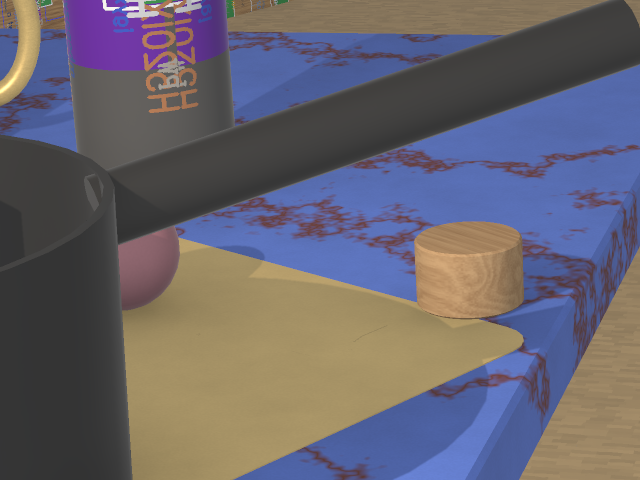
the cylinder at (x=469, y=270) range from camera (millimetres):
790
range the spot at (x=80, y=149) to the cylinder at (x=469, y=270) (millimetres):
214
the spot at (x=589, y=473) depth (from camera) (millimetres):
2680
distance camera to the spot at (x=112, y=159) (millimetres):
921
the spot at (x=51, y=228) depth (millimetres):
695
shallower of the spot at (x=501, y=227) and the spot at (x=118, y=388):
spot at (x=118, y=388)
